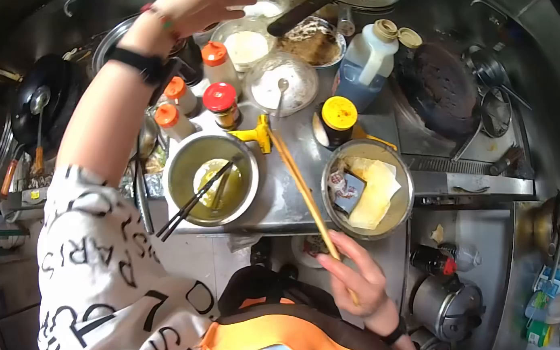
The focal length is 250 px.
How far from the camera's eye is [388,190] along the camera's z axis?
1.883ft

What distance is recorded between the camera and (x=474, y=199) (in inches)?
34.19

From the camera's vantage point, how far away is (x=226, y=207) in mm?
554

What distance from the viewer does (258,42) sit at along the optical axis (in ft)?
2.056

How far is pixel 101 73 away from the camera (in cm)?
19.6

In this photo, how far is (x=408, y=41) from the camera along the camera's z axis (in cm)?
39.3

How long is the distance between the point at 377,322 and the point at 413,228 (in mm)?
1219

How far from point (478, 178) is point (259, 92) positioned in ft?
2.590

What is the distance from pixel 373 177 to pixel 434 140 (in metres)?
0.372

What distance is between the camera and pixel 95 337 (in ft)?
0.323

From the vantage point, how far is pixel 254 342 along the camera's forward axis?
17.2 cm

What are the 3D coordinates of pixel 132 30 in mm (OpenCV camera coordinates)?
(-147, -159, 195)

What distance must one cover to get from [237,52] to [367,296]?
635 millimetres

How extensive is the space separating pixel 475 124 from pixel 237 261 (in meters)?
1.364

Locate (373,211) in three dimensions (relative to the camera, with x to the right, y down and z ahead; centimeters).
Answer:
(22.7, 8.2, 56.6)

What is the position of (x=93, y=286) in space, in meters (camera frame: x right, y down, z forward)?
(-0.133, 0.076, 0.127)

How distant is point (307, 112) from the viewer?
0.607m
